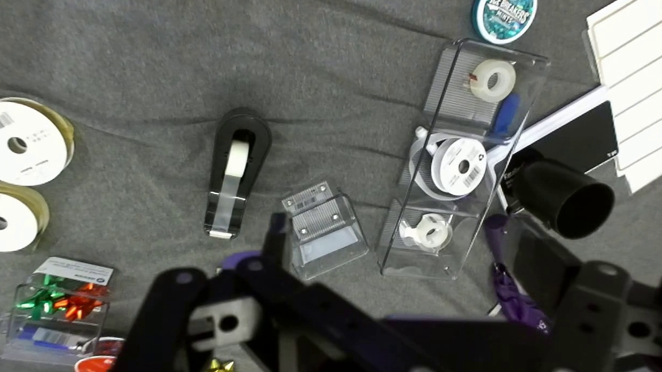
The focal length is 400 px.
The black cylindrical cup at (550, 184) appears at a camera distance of 53.0 cm.
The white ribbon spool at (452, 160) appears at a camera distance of 56.2 cm.
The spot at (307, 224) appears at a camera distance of 59.1 cm.
